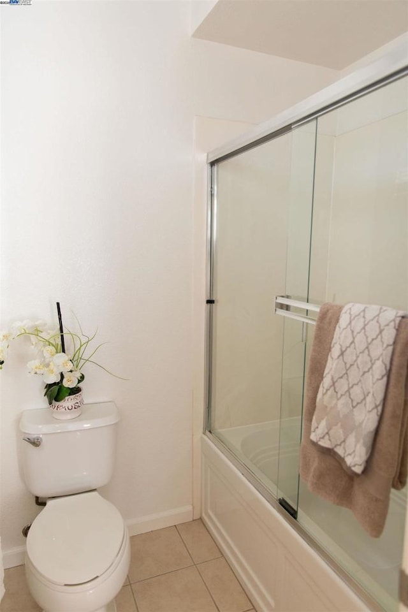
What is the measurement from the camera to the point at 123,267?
194cm

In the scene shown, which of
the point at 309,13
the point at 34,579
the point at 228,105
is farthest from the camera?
the point at 228,105

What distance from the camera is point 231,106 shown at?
6.73 ft

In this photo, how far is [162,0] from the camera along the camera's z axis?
1842 mm

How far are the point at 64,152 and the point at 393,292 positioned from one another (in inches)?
56.2

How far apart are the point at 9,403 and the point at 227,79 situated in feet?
5.81

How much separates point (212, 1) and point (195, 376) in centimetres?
163

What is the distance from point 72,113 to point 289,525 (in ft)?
5.88

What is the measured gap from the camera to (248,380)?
2.07m

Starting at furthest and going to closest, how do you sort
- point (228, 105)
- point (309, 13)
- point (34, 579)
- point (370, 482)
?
point (228, 105) > point (309, 13) > point (34, 579) > point (370, 482)

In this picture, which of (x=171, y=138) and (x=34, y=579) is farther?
(x=171, y=138)

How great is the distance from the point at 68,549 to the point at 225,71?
208 cm

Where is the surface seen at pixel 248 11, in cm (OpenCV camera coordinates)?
(18, -118, 170)

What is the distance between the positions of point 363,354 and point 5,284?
55.2 inches

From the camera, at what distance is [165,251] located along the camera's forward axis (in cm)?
201

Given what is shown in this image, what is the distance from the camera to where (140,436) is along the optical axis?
2.08 metres

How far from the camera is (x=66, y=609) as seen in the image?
4.35 ft

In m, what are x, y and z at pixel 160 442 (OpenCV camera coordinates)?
(-0.22, 0.68, 2.12)

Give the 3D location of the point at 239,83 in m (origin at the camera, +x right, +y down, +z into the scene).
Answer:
(0.17, -1.07, 2.05)

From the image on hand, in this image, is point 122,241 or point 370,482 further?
point 122,241

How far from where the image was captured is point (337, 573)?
1252 mm

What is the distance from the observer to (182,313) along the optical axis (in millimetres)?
2080
